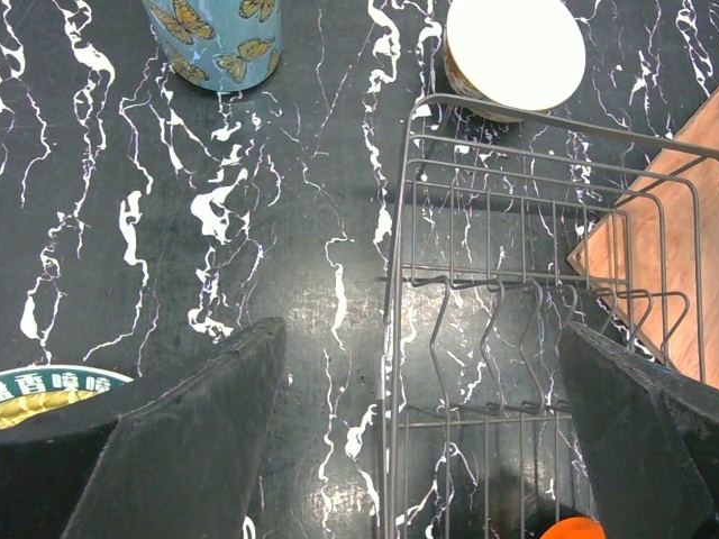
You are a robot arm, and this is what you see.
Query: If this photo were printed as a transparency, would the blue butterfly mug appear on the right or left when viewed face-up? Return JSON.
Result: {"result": "left"}
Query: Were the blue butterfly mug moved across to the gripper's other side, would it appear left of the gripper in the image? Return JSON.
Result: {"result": "no"}
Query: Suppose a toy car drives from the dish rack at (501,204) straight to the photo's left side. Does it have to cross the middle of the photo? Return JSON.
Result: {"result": "yes"}
